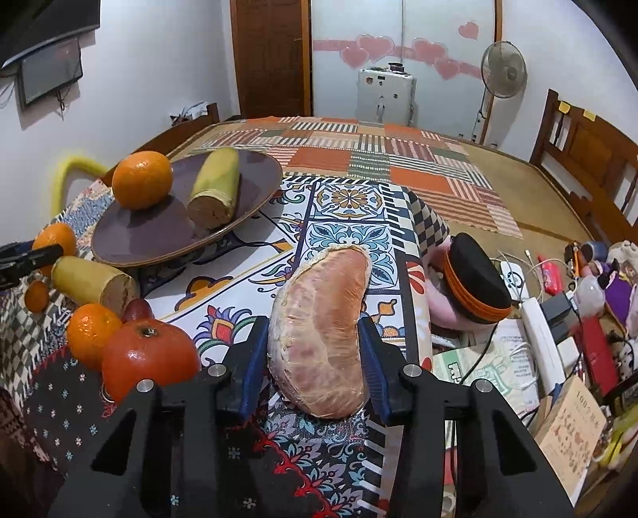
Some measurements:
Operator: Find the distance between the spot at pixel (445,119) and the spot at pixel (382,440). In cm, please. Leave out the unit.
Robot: 217.1
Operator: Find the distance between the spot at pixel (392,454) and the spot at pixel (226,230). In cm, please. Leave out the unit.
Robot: 15.4
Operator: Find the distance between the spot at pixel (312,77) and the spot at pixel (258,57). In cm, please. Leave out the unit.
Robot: 92.5
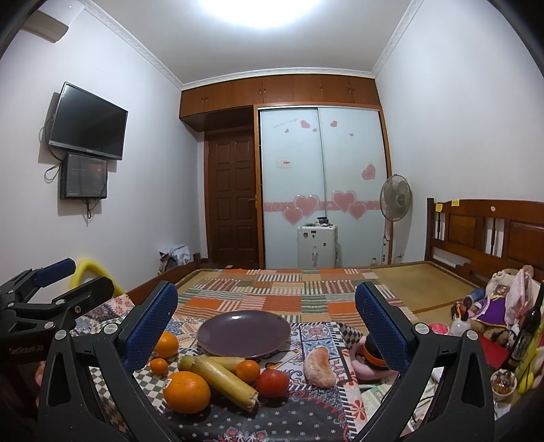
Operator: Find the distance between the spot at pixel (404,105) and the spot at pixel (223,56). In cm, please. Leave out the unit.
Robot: 199.2
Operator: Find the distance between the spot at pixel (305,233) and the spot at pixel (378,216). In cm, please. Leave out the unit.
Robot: 94.1
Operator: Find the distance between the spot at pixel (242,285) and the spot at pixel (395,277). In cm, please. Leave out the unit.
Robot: 96.8
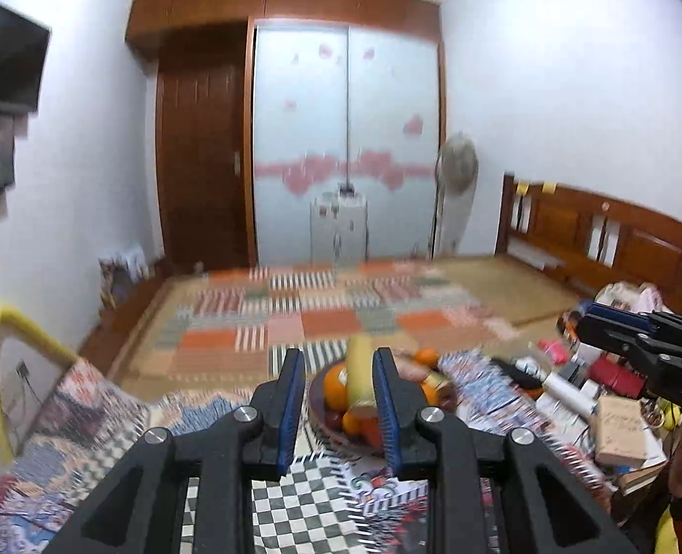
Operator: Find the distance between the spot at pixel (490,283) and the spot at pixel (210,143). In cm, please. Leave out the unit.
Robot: 245.8
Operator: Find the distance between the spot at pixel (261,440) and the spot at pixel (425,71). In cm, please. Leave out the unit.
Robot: 264.0
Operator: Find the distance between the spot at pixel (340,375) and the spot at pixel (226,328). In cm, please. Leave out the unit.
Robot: 68.1
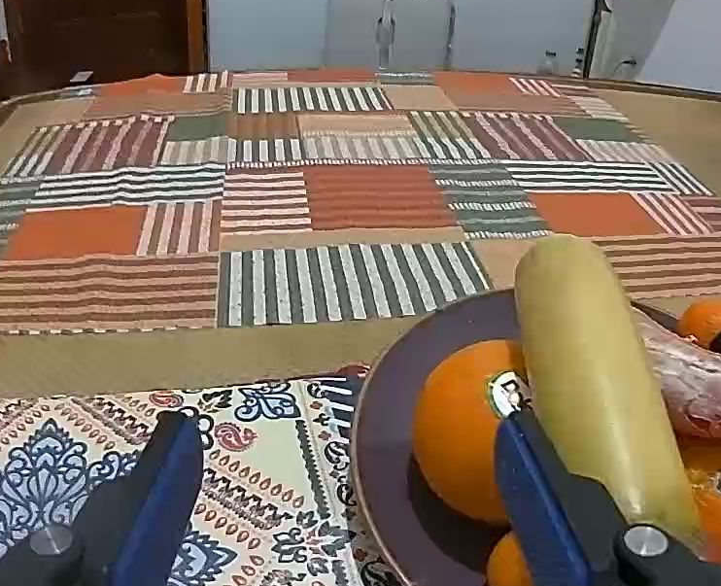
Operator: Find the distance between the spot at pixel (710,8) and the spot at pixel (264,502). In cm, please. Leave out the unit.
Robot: 193.9
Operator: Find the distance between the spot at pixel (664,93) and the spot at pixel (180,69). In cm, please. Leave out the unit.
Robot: 194.7
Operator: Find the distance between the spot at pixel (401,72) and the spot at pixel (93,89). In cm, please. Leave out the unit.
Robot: 65.2
